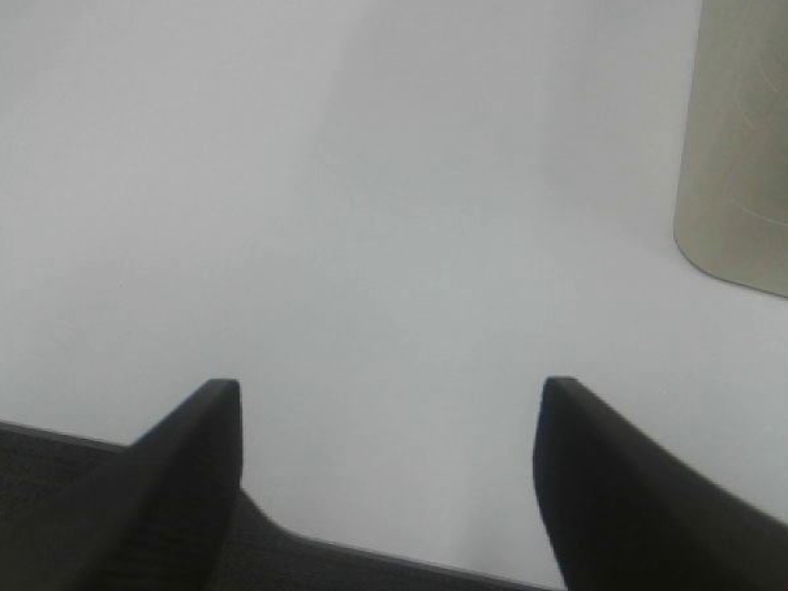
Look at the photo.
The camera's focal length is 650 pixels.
**Compute the lateral displacement of the beige container located at [746, 137] from the center of the fingertips. A rough figure will do. Reply in plain English.**
The left/right displacement of the beige container located at [746, 137] relative to the tool tip is 0.18 meters to the right.

**Please tell me the depth of the beige container located at [746, 137] as seen from the camera. A rough figure will do. Reply in plain English.**
The beige container located at [746, 137] lies at roughly 0.32 meters from the camera.

